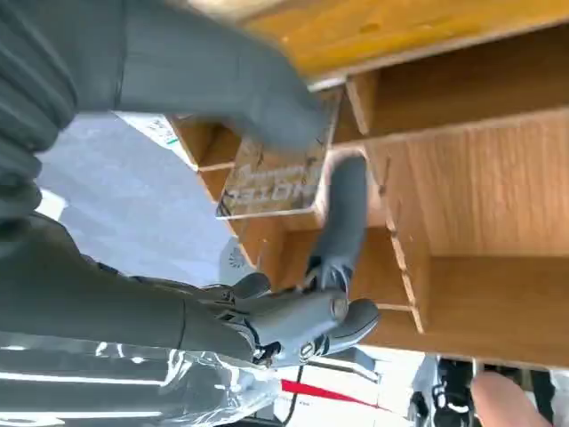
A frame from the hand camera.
(1) Who is nearer to the camera, the spot at (x=373, y=286) or the spot at (x=461, y=55)?
A) the spot at (x=461, y=55) B) the spot at (x=373, y=286)
Solution: A
(2) Pick the farther one: the spot at (x=297, y=253) or the spot at (x=459, y=28).
A) the spot at (x=297, y=253) B) the spot at (x=459, y=28)
Solution: A
(3) Depth estimate for the spot at (x=516, y=289), please.
A) 348mm B) 208mm
Solution: B
(4) Find the depth of the spot at (x=524, y=197).
A) 50mm B) 379mm C) 193mm D) 98mm
Solution: C
